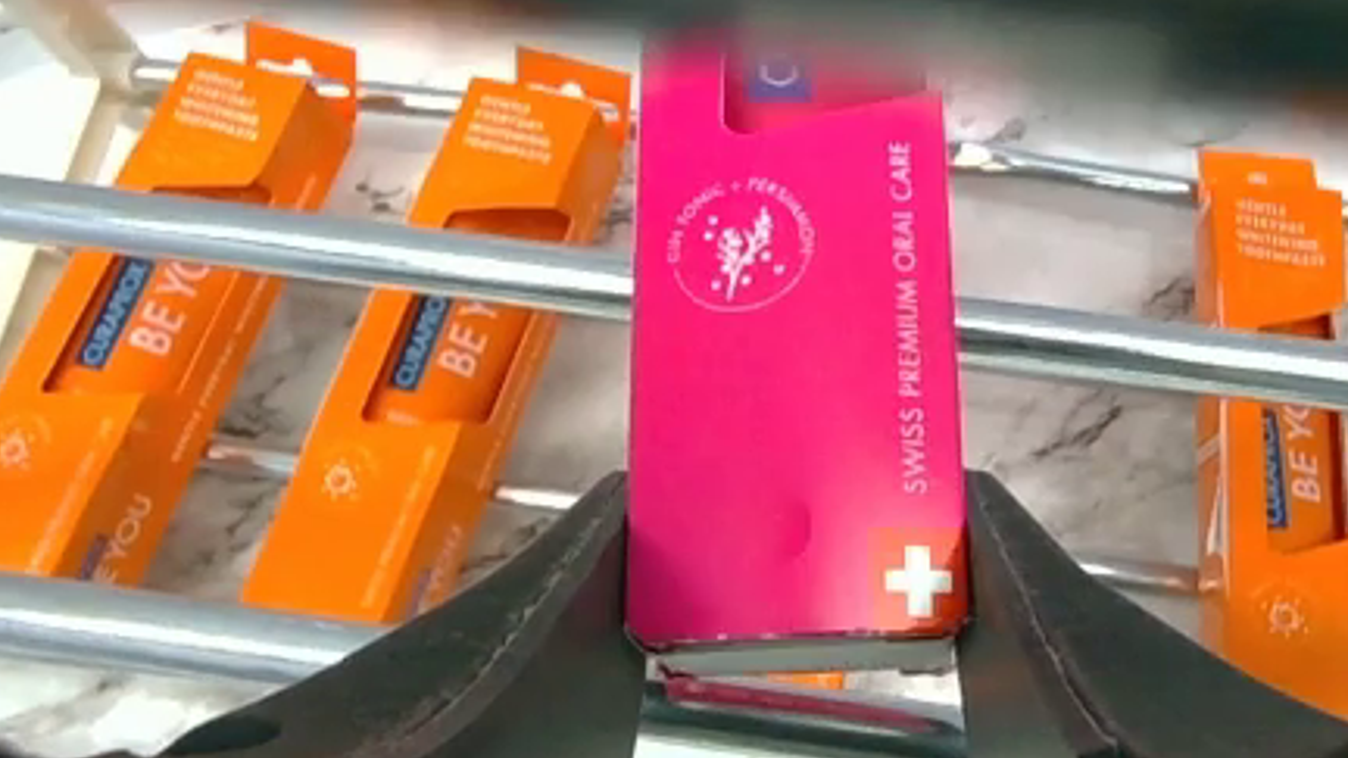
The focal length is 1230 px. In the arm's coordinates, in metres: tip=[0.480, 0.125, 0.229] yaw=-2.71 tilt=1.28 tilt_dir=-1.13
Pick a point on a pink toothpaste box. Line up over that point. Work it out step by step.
Pink toothpaste box: at (797, 500)
Spot straight below the gripper: (801, 496)
Error right in the image ~ 0.000 m
Error up in the image ~ -0.007 m
Image right, in the arm's axes = (cos(yaw), sin(yaw)) = (cos(-2.71), sin(-2.71)) = (-0.908, -0.418)
Image up, in the arm's axes = (-sin(yaw), cos(yaw)) = (0.418, -0.908)
Move = error right * image right + error up * image up = 0.000 * (-0.908, -0.418) + (-0.007) * (0.418, -0.908) = (-0.003, 0.006) m
Target = tip + move = (0.480, 0.125) + (-0.003, 0.006) = (0.477, 0.131) m
Distance to move = sqrt((-0.003)**2 + 0.006**2) = 0.007 m
Lined up already (within 0.02 m)? 0.007 < 0.02, so yes
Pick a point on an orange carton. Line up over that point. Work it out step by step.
Orange carton: at (70, 481)
Spot straight below the gripper: (801, 496)
Error right in the image ~ -0.186 m
Error up in the image ~ 0.044 m
Image right, in the arm's axes = (cos(yaw), sin(yaw)) = (cos(-2.71), sin(-2.71)) = (-0.908, -0.418)
Image up, in the arm's axes = (-sin(yaw), cos(yaw)) = (0.418, -0.908)
Move = error right * image right + error up * image up = -0.186 * (-0.908, -0.418) + 0.044 * (0.418, -0.908) = (0.187, 0.038) m
Target = tip + move = (0.480, 0.125) + (0.187, 0.038) = (0.667, 0.163) m
Distance to move = sqrt(0.187**2 + 0.038**2) = 0.191 m
Lined up already (within 0.02 m)? 0.191 >= 0.02, so no
